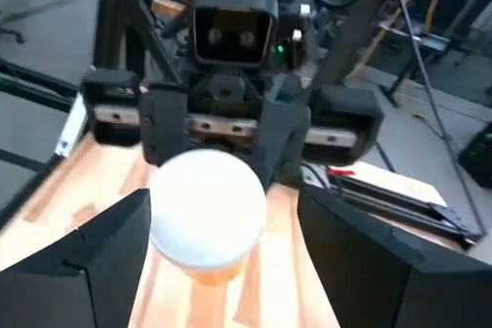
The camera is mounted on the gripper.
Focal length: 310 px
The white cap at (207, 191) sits 10 mm from the gripper's fingertips.
